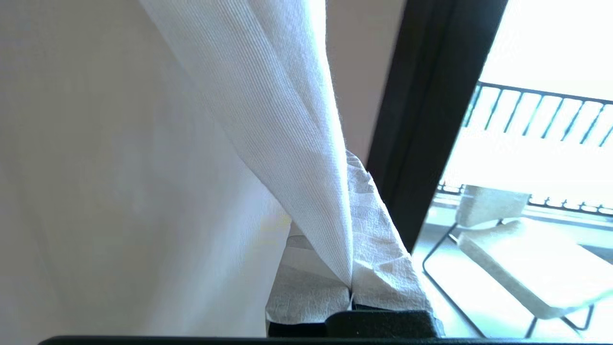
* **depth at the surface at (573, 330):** 1612 mm.
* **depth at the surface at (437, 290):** 1753 mm.
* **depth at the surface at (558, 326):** 1605 mm.
